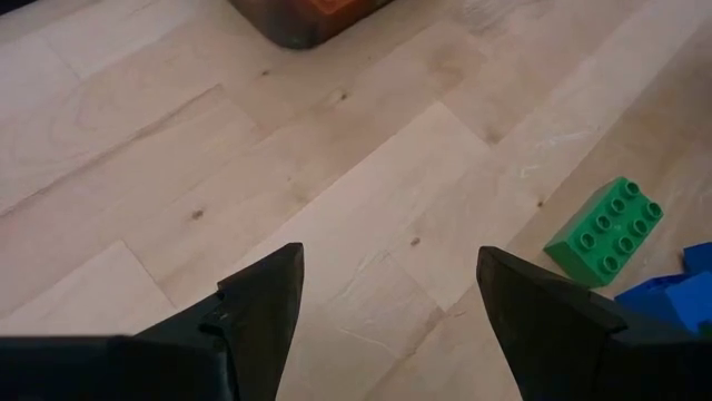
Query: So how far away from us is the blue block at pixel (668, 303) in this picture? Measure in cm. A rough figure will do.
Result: The camera is 18 cm from the blue block at pixel (668, 303).
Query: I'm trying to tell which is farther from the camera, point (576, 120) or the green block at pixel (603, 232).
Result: I think point (576, 120).
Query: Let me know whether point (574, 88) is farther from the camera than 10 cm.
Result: Yep.
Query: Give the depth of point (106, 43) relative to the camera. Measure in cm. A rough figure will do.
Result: Close to 22 cm.
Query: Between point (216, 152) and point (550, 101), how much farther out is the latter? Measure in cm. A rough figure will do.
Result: It's 5 cm deeper.
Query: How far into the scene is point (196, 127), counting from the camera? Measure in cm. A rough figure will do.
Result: 21 cm or so.
